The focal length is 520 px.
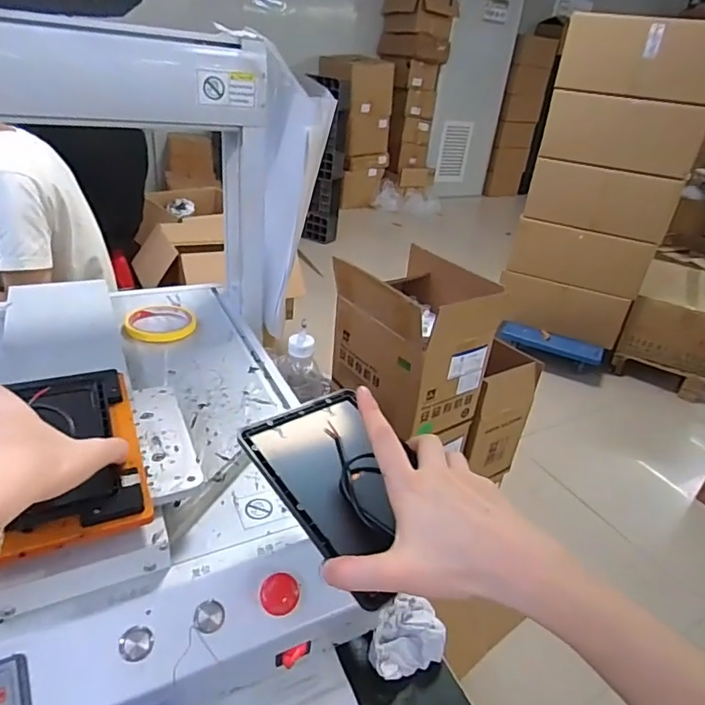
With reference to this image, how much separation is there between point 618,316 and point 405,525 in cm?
267.1

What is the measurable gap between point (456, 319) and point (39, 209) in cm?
87.4

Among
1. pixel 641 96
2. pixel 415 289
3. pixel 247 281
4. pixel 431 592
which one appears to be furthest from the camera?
pixel 641 96

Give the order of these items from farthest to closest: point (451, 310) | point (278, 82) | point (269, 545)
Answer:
1. point (451, 310)
2. point (278, 82)
3. point (269, 545)

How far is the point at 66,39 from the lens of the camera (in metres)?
0.536

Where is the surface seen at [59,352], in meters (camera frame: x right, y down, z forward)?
(-0.341, 0.000, 0.600)

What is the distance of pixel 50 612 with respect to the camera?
0.350 metres

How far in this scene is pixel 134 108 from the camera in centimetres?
58.7

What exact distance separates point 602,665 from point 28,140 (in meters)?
1.420

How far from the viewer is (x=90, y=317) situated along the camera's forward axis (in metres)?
0.659

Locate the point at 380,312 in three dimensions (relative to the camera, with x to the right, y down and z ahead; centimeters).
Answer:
(6.2, -8.8, 113.2)

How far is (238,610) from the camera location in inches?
15.34

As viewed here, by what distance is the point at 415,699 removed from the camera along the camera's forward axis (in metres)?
0.472

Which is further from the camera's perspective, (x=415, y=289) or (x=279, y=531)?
(x=415, y=289)

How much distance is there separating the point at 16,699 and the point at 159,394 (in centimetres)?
25.8

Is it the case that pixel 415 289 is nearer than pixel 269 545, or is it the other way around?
pixel 269 545

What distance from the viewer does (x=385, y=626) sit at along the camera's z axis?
488mm

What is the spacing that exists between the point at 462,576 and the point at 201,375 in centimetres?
42.4

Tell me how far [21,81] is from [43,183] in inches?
24.13

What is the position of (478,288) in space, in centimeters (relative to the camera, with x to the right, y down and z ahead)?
(28.3, -14.3, 116.0)

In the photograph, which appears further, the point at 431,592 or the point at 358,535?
the point at 358,535

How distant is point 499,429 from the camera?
1.409 metres

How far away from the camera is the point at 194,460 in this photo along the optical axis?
433 mm
